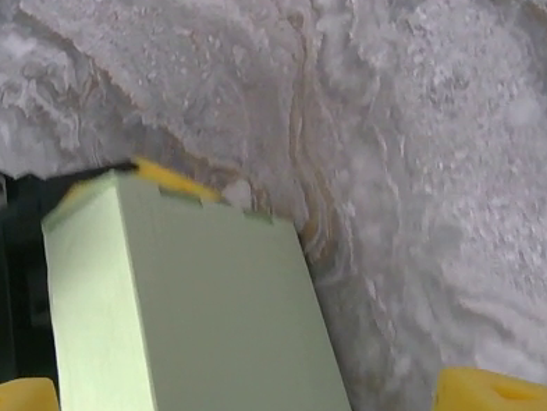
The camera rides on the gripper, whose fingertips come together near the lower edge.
Query: Would you need to slide right to line up with the box seen at [187, 358]?
Result: no
Query: Range to the box seen at [187, 358]? No need to be exact. Say it as you would aloud.
Result: six inches
